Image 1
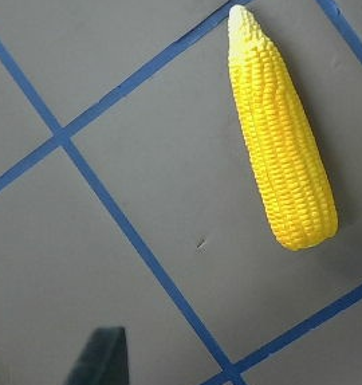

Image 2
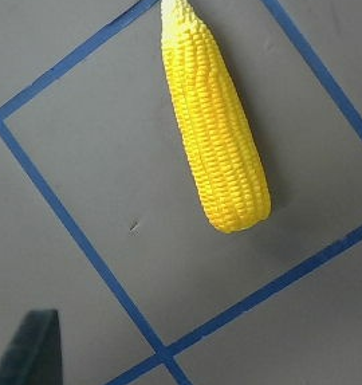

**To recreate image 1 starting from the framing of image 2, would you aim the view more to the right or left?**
Left.

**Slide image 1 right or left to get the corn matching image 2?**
Left.

